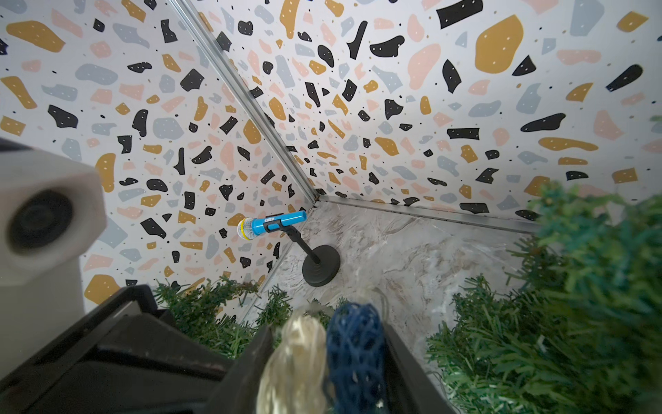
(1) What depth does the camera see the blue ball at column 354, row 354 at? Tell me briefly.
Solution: Close to 80 millimetres.
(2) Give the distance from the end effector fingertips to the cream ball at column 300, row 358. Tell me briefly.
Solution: roughly 15 millimetres
